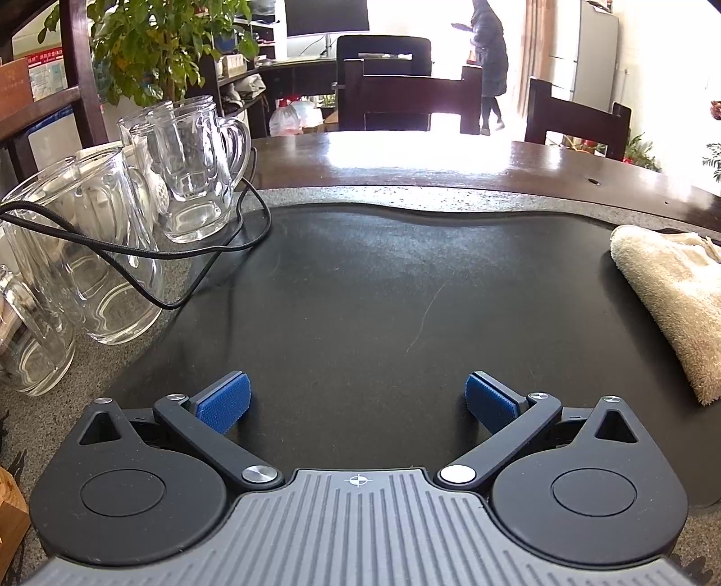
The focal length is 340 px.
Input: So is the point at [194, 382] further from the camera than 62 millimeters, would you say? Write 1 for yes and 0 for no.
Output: 1
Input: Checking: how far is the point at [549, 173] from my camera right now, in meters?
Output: It's roughly 0.350 meters from the lens.
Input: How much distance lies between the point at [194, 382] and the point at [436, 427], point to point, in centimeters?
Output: That's roughly 11.8 centimeters.
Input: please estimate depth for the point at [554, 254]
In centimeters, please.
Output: Close to 23.0 centimeters.
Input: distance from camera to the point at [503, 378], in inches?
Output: 6.0 inches from the camera.
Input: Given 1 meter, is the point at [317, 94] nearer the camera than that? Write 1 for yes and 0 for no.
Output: 0
